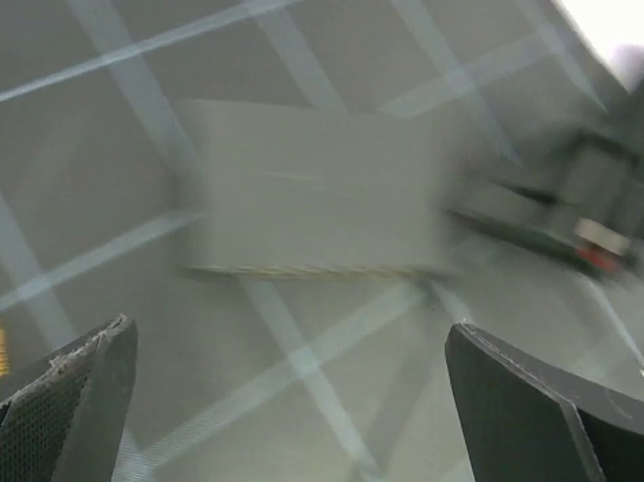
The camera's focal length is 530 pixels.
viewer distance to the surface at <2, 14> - 307 millimetres
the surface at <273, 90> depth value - 346 millimetres
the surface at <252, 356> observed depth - 291 millimetres
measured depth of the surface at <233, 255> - 288 millimetres
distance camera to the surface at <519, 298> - 356 millimetres
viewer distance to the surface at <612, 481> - 73 millimetres
